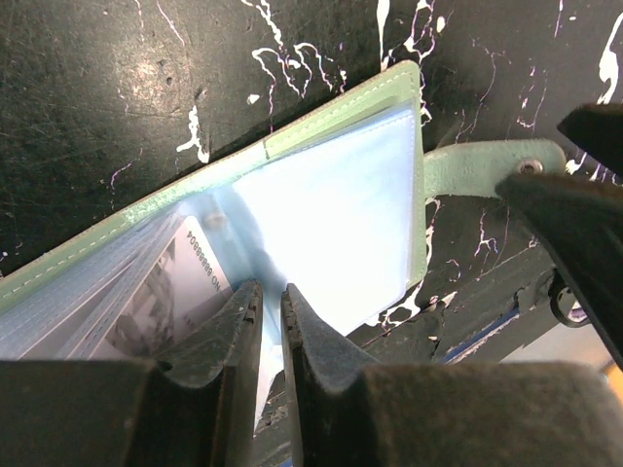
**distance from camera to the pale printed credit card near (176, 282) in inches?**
Roughly 4 in.

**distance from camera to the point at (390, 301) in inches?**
Roughly 7 in.

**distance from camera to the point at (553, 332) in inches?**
Roughly 16 in.

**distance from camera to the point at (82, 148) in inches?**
Roughly 4 in.

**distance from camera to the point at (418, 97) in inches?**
Roughly 6 in.

